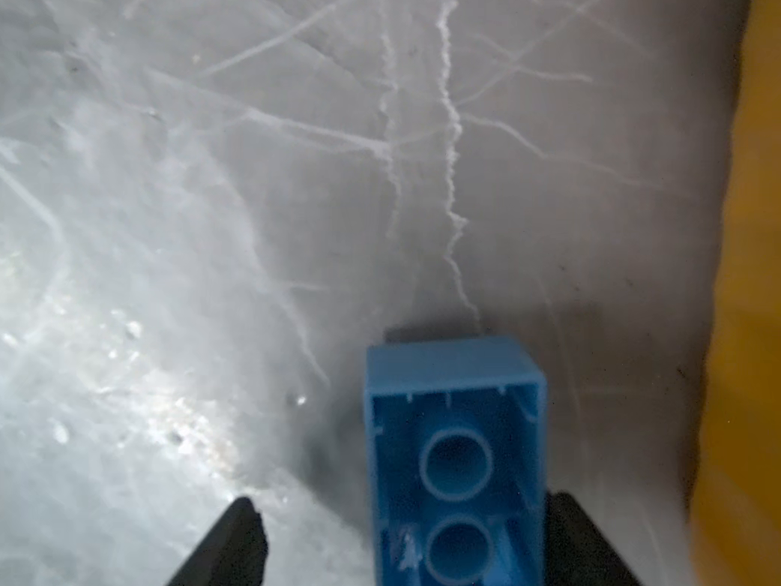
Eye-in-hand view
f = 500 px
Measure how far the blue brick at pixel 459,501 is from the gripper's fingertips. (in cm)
1.4 centimetres

